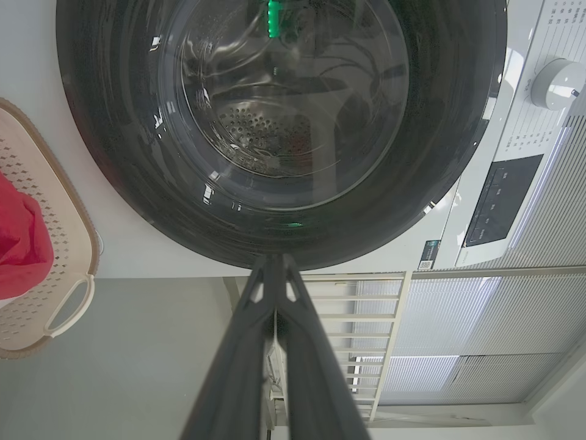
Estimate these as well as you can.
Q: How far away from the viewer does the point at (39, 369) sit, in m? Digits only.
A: 0.489
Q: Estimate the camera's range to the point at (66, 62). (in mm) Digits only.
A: 317
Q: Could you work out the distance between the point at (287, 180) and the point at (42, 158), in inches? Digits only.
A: 13.9
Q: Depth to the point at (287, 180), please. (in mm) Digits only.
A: 462
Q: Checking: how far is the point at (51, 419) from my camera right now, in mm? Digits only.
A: 498
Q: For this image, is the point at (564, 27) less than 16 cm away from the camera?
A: No.
